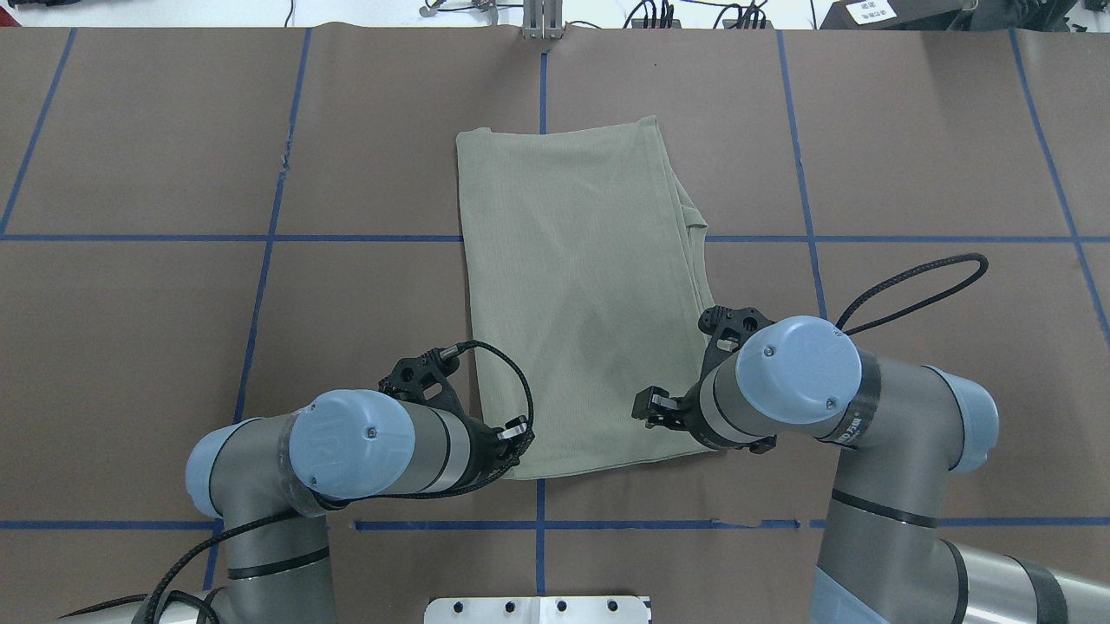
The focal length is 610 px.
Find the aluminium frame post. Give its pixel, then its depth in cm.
(542, 19), 99.1 cm
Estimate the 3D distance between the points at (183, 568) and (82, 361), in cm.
32.2
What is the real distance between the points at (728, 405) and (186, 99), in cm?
97.8
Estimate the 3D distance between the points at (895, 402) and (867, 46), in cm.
83.2
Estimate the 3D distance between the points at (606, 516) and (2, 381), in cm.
82.3
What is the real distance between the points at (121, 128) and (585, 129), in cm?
73.4
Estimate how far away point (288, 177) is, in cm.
93.1
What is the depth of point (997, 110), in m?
0.99
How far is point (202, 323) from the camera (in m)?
0.85
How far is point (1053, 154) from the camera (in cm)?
96.7
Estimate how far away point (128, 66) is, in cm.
100.4
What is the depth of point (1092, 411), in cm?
82.0
